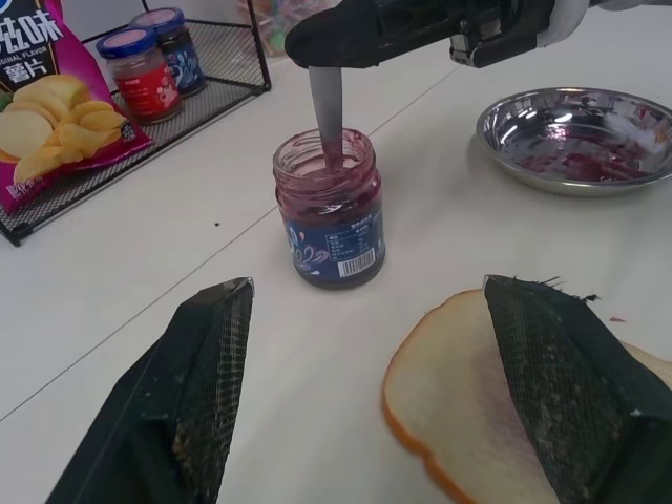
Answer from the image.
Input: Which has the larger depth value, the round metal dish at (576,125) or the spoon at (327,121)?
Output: the round metal dish
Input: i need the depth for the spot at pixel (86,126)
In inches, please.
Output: about 13.6 inches
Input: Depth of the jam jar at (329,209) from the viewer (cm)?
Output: about 20.2 centimetres
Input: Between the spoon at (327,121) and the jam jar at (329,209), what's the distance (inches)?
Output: about 1.8 inches
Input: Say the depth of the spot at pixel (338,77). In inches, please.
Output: about 7.6 inches
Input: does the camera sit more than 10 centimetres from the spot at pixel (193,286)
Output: yes
